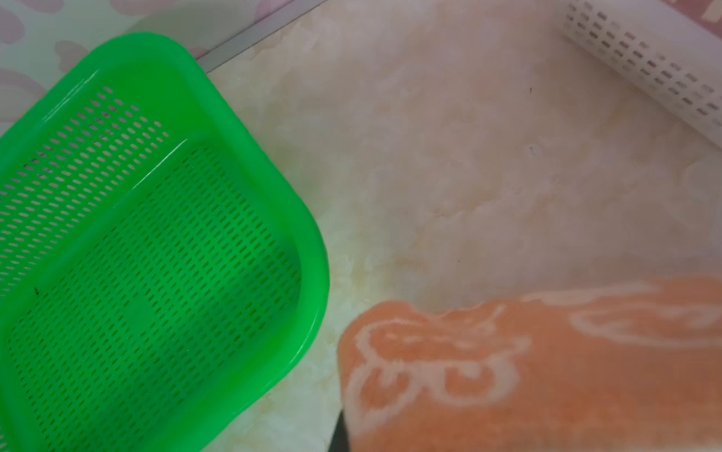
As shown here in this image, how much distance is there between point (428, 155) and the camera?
0.31m

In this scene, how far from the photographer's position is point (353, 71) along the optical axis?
33.6cm

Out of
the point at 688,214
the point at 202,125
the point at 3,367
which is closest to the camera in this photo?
the point at 688,214

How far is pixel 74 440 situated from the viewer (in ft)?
1.10

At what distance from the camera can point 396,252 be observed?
0.999 feet

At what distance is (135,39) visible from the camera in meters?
0.27

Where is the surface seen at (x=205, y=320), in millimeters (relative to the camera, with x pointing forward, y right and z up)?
(325, -135, -76)

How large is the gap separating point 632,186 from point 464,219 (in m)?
0.12

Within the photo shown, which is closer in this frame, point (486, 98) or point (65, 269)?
point (486, 98)

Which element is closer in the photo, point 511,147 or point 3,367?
point 511,147

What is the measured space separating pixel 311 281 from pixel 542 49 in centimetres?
25.8

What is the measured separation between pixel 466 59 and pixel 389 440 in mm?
304

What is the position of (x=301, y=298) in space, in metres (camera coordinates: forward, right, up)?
(0.218, -0.035, -0.039)

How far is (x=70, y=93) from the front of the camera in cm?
27.6

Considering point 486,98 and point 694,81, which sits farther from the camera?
point 486,98

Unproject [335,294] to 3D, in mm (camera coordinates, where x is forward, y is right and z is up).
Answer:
(311, -21, -52)

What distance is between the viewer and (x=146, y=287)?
0.34 meters

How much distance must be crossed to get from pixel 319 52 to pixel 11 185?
27.2 cm

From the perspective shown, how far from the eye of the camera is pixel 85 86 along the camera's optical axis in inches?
10.92

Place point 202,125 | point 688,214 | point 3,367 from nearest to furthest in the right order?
point 688,214 → point 202,125 → point 3,367

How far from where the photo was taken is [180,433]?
0.22 meters

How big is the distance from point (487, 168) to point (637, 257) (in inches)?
4.74

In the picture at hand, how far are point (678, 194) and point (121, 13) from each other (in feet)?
1.54
